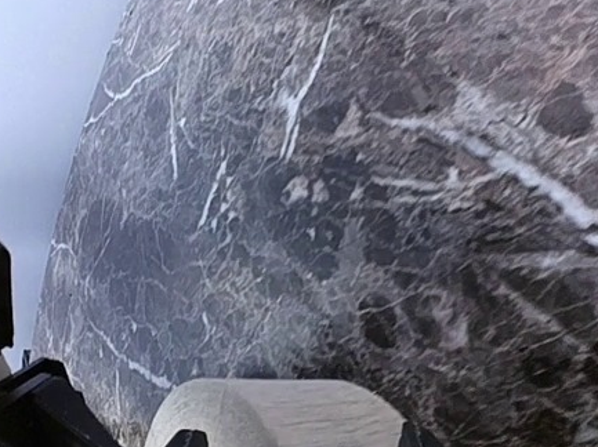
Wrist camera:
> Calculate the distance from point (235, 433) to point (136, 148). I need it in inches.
approximately 12.1 inches
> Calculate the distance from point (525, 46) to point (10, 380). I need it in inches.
approximately 9.7 inches
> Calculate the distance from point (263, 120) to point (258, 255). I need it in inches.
approximately 2.7 inches
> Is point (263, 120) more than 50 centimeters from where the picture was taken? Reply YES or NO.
NO
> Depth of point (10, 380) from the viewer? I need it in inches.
approximately 7.3 inches
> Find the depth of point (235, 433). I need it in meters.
approximately 0.108 meters
